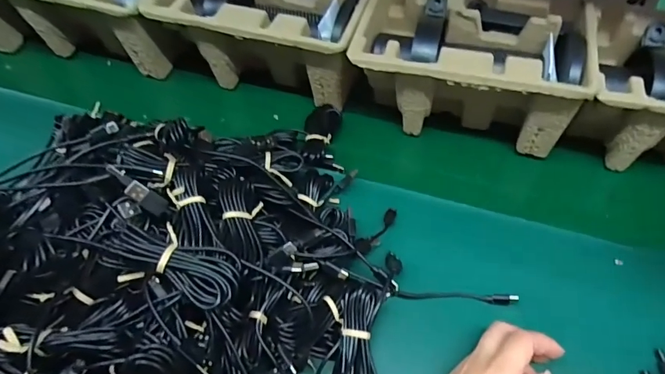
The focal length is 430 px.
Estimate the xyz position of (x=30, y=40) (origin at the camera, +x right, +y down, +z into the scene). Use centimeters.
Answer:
(-39.1, -19.1, 60.5)

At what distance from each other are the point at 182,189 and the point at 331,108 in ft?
0.70

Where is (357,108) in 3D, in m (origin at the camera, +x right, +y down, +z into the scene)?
(0.032, -0.096, 0.532)

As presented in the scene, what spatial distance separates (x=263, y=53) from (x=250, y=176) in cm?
17.5

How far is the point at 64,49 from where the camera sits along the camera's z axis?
1.938 feet

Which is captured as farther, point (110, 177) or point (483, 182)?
point (483, 182)

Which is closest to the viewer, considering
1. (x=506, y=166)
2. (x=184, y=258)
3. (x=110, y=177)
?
(x=184, y=258)

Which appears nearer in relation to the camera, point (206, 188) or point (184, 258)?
point (184, 258)

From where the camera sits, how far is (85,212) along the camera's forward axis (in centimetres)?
36.2

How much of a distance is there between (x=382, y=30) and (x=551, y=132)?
213 millimetres

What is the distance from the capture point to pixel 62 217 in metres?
0.37

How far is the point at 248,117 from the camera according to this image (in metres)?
0.54

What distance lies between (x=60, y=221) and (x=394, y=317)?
0.946 ft

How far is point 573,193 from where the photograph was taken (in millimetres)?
472

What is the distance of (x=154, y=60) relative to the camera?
1.784 feet

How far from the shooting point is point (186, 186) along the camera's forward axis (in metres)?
0.35

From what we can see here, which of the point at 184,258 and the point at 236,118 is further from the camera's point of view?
the point at 236,118

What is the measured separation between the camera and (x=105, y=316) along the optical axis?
32.1 cm

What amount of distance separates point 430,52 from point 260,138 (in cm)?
18.5

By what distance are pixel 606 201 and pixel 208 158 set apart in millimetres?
423

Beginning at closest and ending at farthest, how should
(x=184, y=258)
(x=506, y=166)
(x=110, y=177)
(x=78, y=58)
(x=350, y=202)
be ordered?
(x=184, y=258) → (x=110, y=177) → (x=350, y=202) → (x=506, y=166) → (x=78, y=58)

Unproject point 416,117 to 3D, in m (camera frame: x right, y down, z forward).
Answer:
(0.093, -0.075, 0.462)

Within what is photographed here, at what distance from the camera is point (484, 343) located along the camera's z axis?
1.028ft
